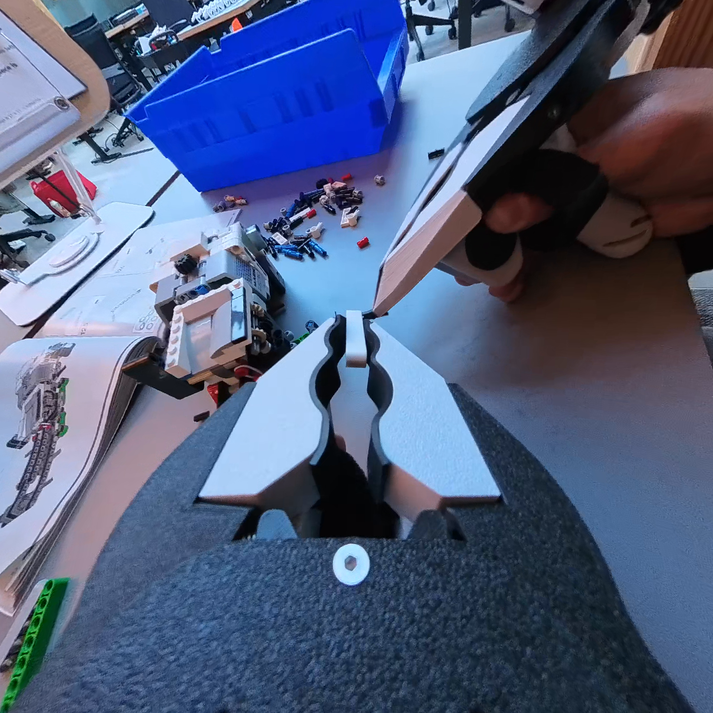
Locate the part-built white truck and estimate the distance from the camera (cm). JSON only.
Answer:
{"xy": [216, 308], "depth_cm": 17.4}

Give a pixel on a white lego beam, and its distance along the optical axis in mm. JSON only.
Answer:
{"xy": [355, 339], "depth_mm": 125}

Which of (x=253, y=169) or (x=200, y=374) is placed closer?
(x=200, y=374)

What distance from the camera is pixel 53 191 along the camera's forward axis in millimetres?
2885

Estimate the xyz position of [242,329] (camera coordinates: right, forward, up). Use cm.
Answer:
(-5.9, 15.6, 1.4)

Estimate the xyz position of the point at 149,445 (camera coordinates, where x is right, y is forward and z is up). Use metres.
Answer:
(-0.149, 0.215, -0.064)

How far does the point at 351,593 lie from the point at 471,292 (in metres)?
0.19

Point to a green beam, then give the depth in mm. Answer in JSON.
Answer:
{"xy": [31, 636], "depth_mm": 160}

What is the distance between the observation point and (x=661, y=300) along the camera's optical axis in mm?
163

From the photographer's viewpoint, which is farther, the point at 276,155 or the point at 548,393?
the point at 276,155

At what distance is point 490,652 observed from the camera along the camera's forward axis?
4.1 cm

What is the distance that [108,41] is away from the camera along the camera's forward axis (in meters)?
3.23

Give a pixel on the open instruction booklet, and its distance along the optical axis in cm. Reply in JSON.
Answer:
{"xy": [50, 424], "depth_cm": 24.3}

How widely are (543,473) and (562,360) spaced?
0.389 ft

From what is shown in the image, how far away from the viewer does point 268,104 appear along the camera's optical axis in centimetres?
30.6

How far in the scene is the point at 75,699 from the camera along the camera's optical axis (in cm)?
3.8

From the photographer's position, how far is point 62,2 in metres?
4.08

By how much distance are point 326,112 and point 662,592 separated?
413 mm

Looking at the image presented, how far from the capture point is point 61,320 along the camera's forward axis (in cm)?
31.9

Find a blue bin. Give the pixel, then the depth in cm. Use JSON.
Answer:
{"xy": [270, 104], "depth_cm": 30.6}

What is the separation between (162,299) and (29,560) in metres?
0.18

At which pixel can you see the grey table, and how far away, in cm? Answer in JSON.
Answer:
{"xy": [540, 386], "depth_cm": 15.8}

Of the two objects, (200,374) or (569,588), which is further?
(200,374)
